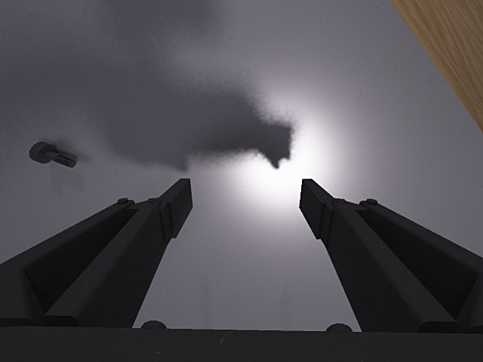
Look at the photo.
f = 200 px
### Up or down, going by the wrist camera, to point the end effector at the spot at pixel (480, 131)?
Up.

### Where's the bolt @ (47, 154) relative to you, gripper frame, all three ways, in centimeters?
Left by 17.7 cm, up by 1.9 cm and forward by 4.0 cm.

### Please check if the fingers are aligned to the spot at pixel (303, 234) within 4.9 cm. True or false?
False.

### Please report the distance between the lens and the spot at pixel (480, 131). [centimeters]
18.1 cm.

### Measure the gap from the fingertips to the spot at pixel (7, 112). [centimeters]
22.9 cm.

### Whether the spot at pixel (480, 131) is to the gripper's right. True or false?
True.

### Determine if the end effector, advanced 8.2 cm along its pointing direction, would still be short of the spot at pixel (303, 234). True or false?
False.

